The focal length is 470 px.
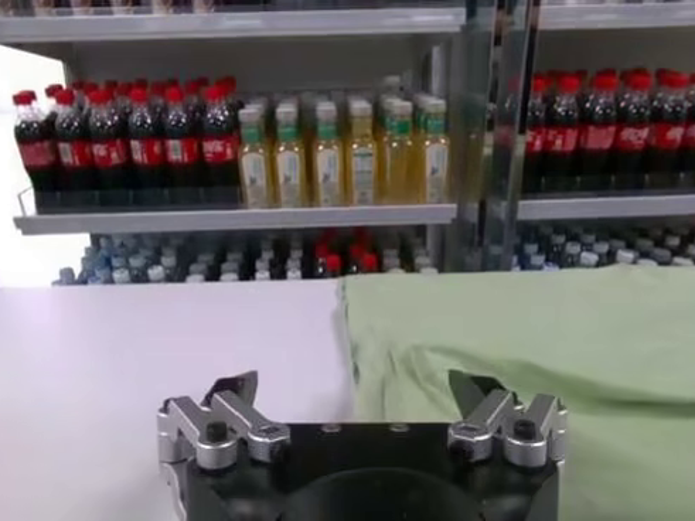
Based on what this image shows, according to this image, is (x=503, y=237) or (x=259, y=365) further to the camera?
(x=503, y=237)

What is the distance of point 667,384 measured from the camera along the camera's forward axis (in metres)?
0.288

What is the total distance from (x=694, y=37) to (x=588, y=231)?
0.551 metres

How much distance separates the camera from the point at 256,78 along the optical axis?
115.5cm

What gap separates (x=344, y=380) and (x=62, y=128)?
0.855 meters

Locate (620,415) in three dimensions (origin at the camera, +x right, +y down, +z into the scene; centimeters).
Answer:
(15.2, 8.6, 26.3)

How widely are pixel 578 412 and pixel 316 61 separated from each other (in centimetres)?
107.8

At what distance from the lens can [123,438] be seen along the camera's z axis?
24.3cm

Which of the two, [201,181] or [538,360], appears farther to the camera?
[201,181]

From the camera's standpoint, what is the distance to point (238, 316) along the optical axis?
0.367 m

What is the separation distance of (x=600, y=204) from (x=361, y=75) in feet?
2.067

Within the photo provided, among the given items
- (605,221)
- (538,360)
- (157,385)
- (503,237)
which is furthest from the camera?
(605,221)

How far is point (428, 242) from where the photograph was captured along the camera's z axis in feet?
3.937

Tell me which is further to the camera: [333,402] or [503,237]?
[503,237]

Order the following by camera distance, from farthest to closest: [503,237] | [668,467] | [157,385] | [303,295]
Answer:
1. [503,237]
2. [303,295]
3. [157,385]
4. [668,467]

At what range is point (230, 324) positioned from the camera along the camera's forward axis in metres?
0.355

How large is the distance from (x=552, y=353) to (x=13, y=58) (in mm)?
1672

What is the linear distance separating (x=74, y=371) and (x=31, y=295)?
150 millimetres

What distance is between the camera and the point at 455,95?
0.915m

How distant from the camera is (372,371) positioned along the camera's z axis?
0.963 ft

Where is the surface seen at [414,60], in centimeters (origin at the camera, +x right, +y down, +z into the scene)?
(16.6, -50.2, 118.6)

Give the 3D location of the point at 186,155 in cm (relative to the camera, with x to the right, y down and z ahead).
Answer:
(-31.4, -20.4, 89.5)

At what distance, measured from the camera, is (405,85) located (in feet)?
3.959
